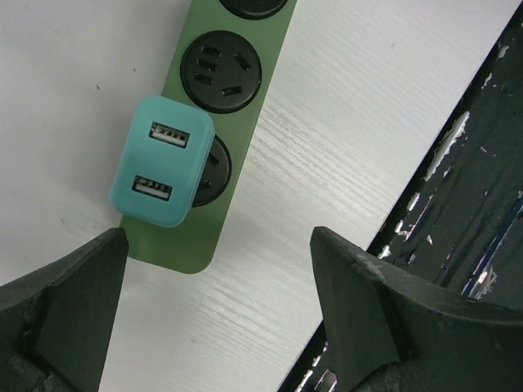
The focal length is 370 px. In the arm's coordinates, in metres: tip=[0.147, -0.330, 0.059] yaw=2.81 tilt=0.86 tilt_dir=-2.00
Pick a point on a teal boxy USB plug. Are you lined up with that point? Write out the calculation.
Teal boxy USB plug: pixel (171, 135)
Going straight down, the gripper lands at: (214, 227)
Error right in the image ≈ -0.018 m
Error up in the image ≈ 0.036 m
Image right, in the arm's axes = (cos(yaw), sin(yaw)) = (cos(2.81), sin(2.81)) = (-0.946, 0.326)
Image up, in the arm's axes = (-sin(yaw), cos(yaw)) = (-0.326, -0.946)
Move = error right · image right + error up · image up = -0.018 · (-0.946, 0.326) + 0.036 · (-0.326, -0.946) = (0.005, -0.040) m
Target = tip + move = (0.147, -0.330) + (0.005, -0.040) = (0.152, -0.370) m
Length of the move = √(0.005² + (-0.040)²) = 0.040 m
Lined up (within 0.02 m)? 0.040 ≥ 0.02, so no
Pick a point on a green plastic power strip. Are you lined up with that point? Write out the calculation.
Green plastic power strip: pixel (178, 249)
Going straight down, the gripper lands at: (214, 227)
Error right in the image ≈ -0.017 m
Error up in the image ≈ -0.010 m
Image right, in the arm's axes = (cos(yaw), sin(yaw)) = (cos(2.81), sin(2.81)) = (-0.946, 0.326)
Image up, in the arm's axes = (-sin(yaw), cos(yaw)) = (-0.326, -0.946)
Move = error right · image right + error up · image up = -0.017 · (-0.946, 0.326) + (-0.010) · (-0.326, -0.946) = (0.019, 0.004) m
Target = tip + move = (0.147, -0.330) + (0.019, 0.004) = (0.166, -0.326) m
Length of the move = √(0.019² + 0.004²) = 0.019 m
Lined up (within 0.02 m)? 0.019 < 0.02, so yes
